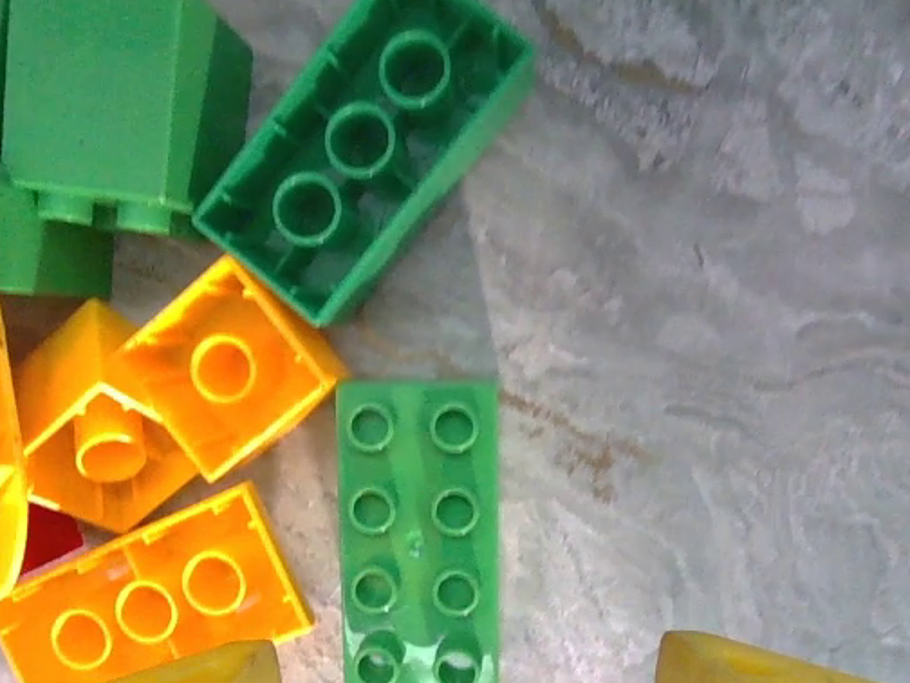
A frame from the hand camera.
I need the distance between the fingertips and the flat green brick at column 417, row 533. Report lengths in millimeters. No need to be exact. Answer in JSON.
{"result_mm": 46}
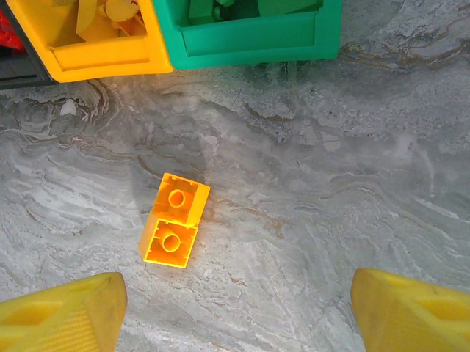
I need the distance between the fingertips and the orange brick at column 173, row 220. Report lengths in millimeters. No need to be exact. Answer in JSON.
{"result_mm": 119}
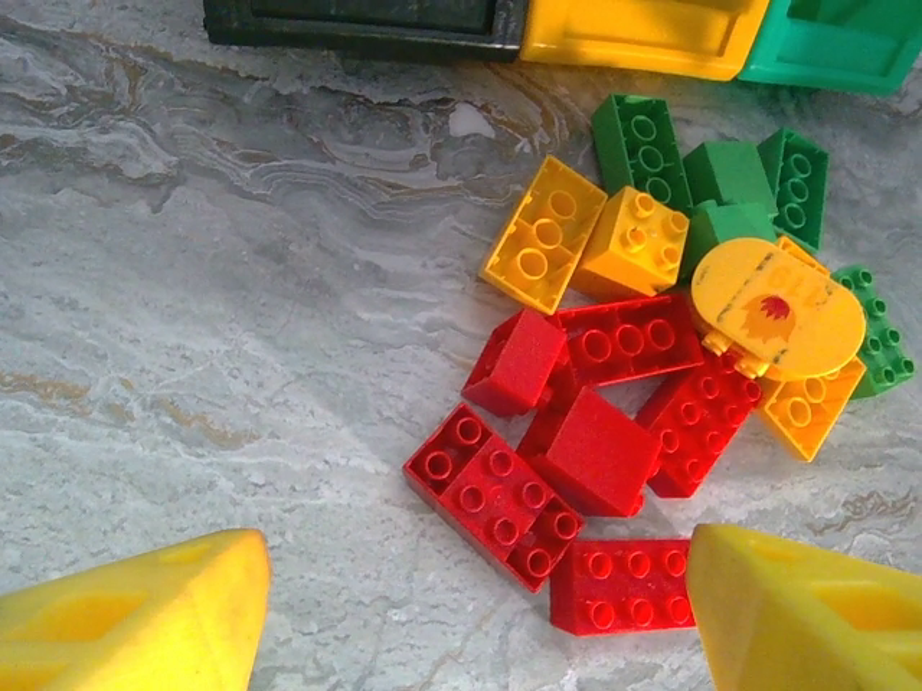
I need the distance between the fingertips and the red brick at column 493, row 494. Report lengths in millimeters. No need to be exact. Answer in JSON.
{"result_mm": 104}
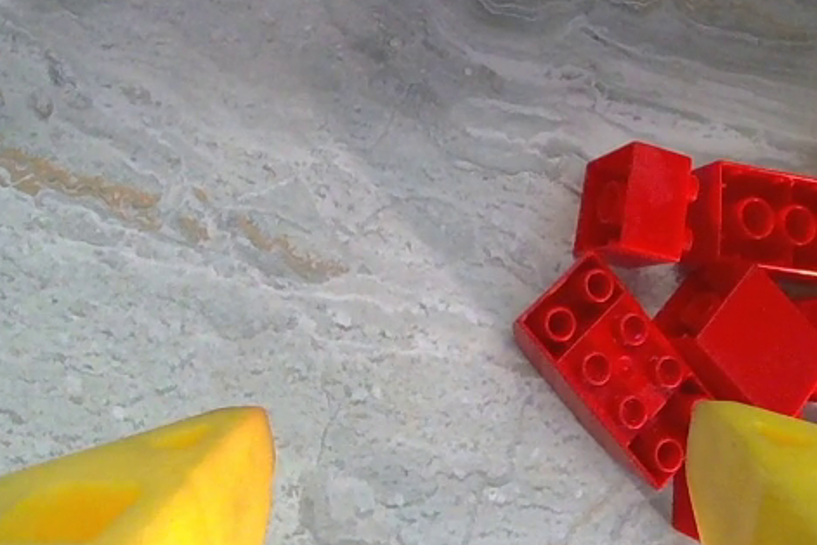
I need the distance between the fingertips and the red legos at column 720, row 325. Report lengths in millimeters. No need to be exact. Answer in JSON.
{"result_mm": 120}
